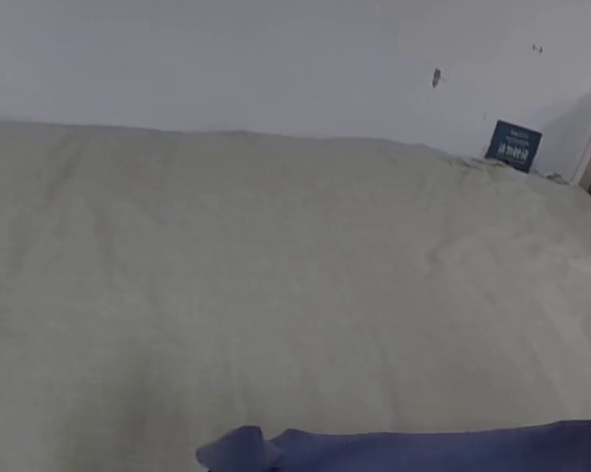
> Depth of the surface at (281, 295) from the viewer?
approximately 451 mm
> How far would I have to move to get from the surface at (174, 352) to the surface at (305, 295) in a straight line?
approximately 162 mm
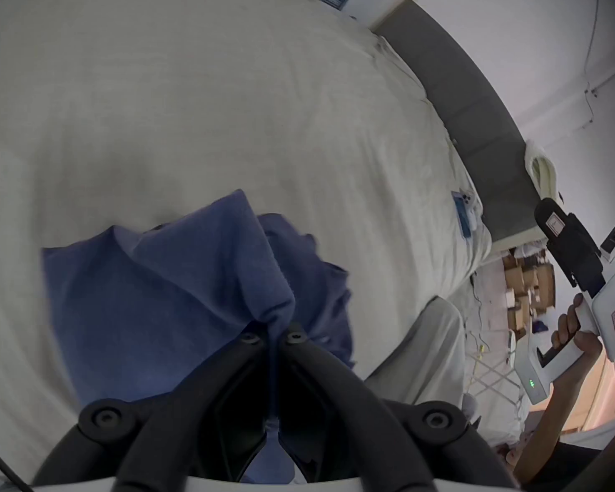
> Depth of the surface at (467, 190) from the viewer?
approximately 691 mm
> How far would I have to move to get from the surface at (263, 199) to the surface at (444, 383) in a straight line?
approximately 434 mm
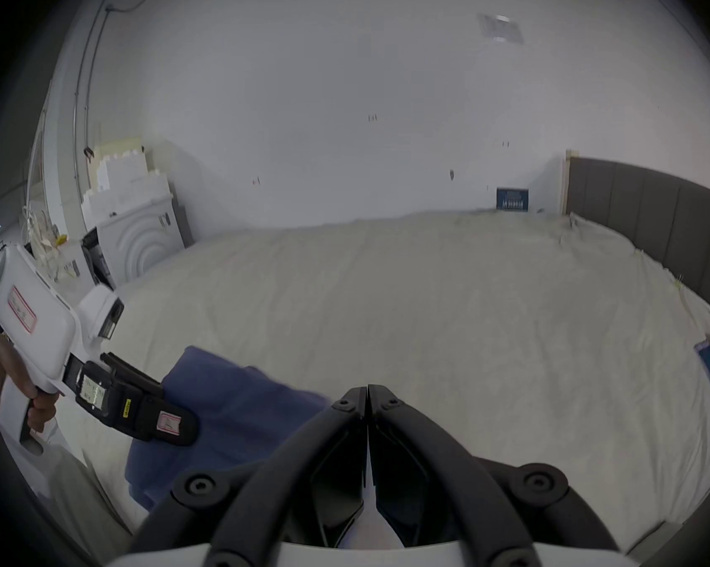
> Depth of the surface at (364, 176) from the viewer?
approximately 1036 mm
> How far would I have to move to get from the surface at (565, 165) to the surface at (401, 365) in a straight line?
approximately 1234 mm
